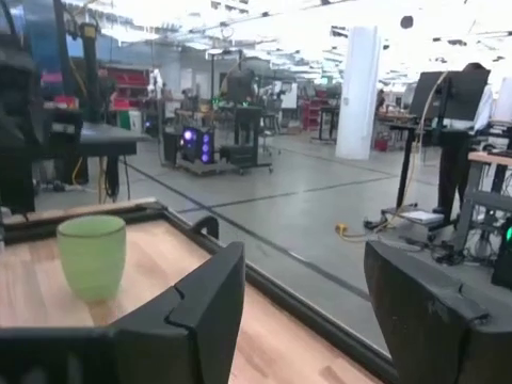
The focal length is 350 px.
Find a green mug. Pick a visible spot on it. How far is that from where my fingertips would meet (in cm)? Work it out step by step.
Where the fingertips would meet: pixel (305, 252), depth ≈ 10.9 cm
Green mug: pixel (92, 236), depth ≈ 45.4 cm
Ahead = object depth − fingertip depth = 45.4 − 10.9 = 34.5 cm
Right of the fingertips ≈ -24.8 cm
Down from the fingertips ≈ 3.8 cm
Straight-line distance = √(ahead² + right² + down²) = √(34.5² + (-24.8)² + 3.8²) = 42.7 cm
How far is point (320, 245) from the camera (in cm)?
281.9
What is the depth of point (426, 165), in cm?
499.6
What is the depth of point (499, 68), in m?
4.372
